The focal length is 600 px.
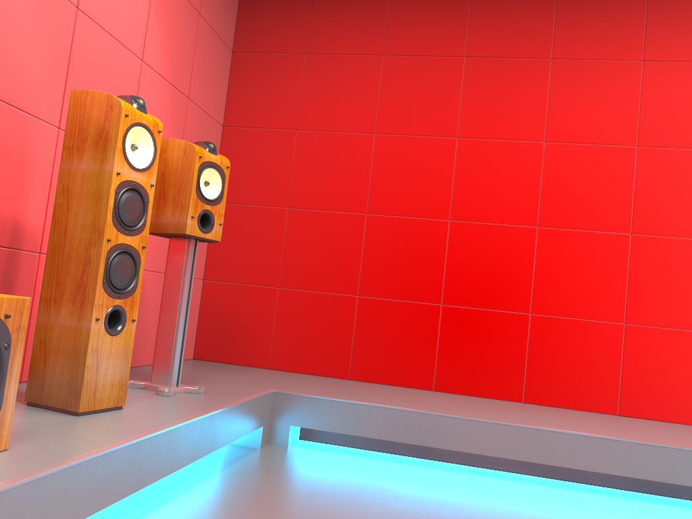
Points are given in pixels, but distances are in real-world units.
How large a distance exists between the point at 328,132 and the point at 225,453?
2045mm

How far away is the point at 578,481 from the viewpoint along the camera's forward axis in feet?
8.88

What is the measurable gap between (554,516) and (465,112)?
2.30 m

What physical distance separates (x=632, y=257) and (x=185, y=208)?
95.2 inches

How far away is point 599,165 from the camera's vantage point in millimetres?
3405

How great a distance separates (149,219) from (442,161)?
2016 millimetres

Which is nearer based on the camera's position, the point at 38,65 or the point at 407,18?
the point at 38,65

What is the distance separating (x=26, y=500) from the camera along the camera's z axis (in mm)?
1228

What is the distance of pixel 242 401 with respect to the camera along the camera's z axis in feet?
7.92

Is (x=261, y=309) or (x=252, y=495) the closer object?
(x=252, y=495)

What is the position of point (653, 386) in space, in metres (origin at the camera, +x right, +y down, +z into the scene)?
(1.66, 0.69, 3.23)

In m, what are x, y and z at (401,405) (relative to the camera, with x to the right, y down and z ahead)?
(0.25, 0.67, 2.76)

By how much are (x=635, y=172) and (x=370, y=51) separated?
5.65 ft

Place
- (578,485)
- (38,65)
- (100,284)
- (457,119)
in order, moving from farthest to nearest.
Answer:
1. (457,119)
2. (578,485)
3. (38,65)
4. (100,284)

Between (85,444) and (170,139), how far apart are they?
4.57 ft

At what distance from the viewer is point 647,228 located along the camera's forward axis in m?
3.32

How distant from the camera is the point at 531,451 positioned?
257cm

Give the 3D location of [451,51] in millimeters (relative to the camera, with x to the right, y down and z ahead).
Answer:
(638, -1262, 3639)

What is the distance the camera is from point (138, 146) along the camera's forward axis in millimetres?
2022

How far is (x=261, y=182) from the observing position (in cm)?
379

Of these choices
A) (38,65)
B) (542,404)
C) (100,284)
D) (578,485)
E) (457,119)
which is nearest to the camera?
(100,284)

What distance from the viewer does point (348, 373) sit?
3557 mm
